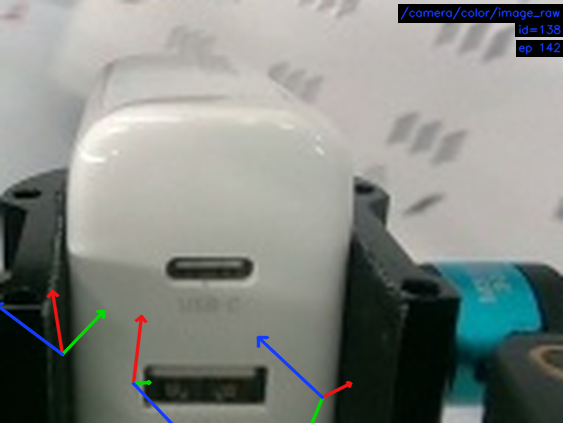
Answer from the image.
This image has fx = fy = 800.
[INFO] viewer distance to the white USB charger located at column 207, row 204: 8.7 cm
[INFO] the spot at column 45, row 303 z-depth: 7.6 cm
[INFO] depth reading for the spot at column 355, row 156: 20.5 cm
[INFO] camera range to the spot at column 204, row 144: 8.5 cm
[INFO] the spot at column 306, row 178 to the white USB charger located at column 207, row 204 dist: 1.1 cm
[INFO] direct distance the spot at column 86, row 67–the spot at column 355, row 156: 10.9 cm
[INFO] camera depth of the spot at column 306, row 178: 8.8 cm
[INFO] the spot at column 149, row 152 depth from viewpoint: 8.4 cm
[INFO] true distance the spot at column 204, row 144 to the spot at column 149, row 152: 0.6 cm
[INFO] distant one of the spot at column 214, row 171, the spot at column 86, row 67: the spot at column 86, row 67
